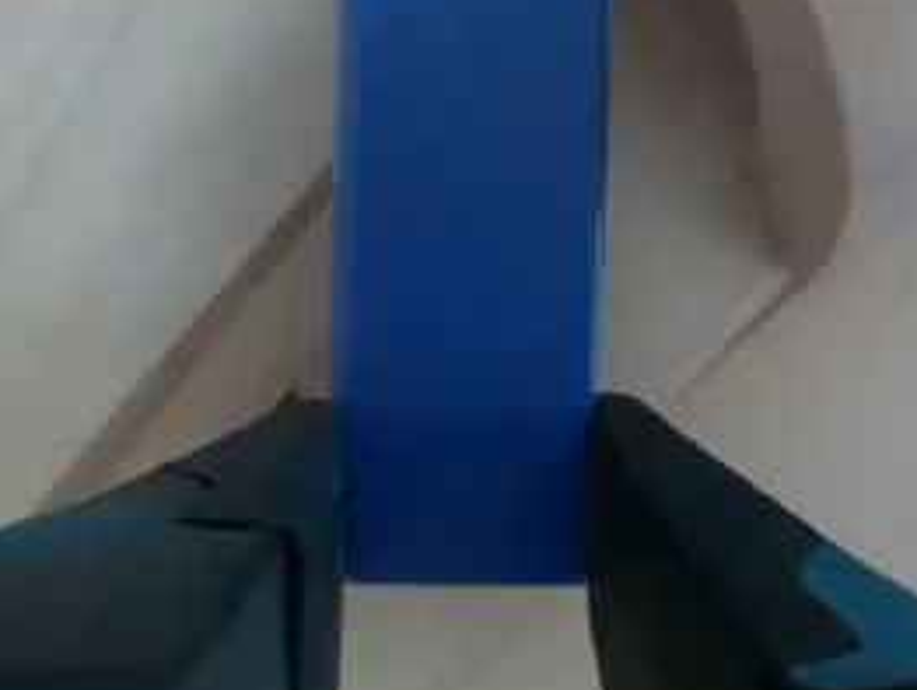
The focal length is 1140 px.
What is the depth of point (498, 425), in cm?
9.8
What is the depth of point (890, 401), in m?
0.118
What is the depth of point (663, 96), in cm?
11.4
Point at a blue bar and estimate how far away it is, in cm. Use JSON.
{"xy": [470, 148], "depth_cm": 9.7}
